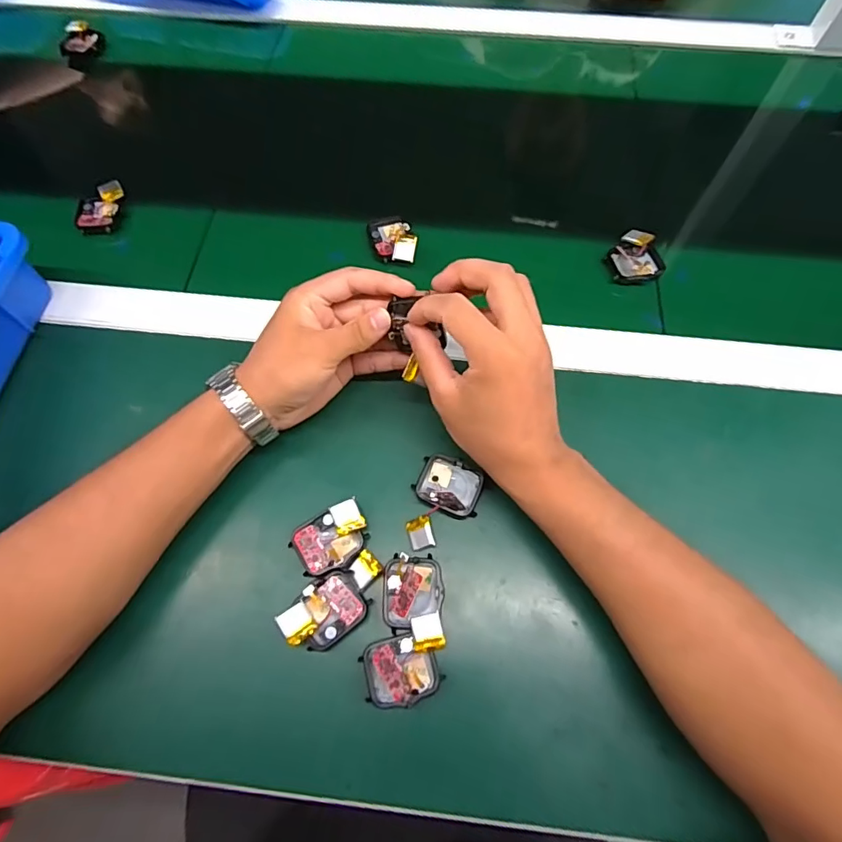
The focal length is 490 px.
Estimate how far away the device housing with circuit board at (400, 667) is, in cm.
30.4
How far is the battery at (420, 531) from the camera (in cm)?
33.5
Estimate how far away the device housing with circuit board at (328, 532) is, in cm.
33.3
